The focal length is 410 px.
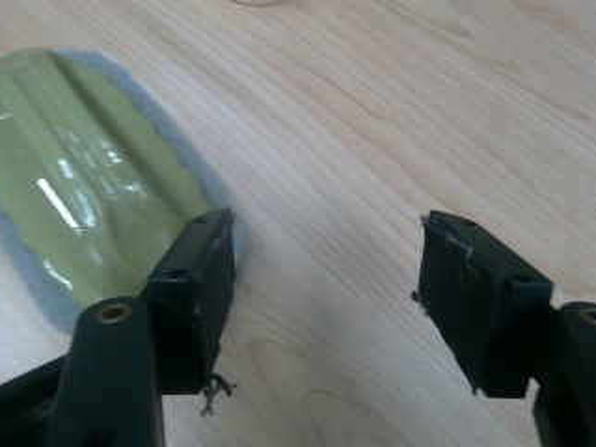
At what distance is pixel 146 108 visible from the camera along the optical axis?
0.565 feet

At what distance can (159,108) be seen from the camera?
177 mm

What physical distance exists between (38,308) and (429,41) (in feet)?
0.82

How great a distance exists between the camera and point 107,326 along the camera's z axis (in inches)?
2.52

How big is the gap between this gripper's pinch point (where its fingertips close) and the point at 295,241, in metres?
0.07

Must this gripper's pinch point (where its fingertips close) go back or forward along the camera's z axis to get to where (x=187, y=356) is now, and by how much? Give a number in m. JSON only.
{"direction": "back", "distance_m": 0.037}

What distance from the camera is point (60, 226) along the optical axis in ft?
0.45

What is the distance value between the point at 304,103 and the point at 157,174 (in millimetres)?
97

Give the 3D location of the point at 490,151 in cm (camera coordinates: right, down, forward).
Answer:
(10.5, -3.9, 22.3)

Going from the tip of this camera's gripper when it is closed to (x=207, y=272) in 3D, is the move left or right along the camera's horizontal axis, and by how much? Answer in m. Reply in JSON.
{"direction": "left", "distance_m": 0.024}

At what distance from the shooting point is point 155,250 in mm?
136

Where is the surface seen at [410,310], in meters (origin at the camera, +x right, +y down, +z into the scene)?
(0.050, 0.039, 0.181)

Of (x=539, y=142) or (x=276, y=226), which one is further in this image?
(x=539, y=142)

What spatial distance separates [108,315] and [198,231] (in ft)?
0.10

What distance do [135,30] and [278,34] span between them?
78 millimetres

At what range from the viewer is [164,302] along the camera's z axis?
0.238 ft

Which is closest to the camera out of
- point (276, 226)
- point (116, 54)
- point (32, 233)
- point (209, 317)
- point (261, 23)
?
point (209, 317)

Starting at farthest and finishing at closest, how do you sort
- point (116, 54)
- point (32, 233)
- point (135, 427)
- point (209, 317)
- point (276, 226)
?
point (116, 54)
point (276, 226)
point (32, 233)
point (209, 317)
point (135, 427)

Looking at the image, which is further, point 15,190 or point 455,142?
point 455,142

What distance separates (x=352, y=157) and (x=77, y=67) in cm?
13.0

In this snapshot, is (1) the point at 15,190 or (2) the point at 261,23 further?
(2) the point at 261,23

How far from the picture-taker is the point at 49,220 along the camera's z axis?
0.14 m

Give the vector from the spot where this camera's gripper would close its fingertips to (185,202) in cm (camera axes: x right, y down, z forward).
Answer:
(-4.8, -1.4, 3.7)

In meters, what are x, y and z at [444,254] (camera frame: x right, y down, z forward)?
(0.033, 0.007, 0.092)

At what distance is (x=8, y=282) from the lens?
157mm

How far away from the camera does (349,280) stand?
0.597ft

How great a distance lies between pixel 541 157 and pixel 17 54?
0.842 feet
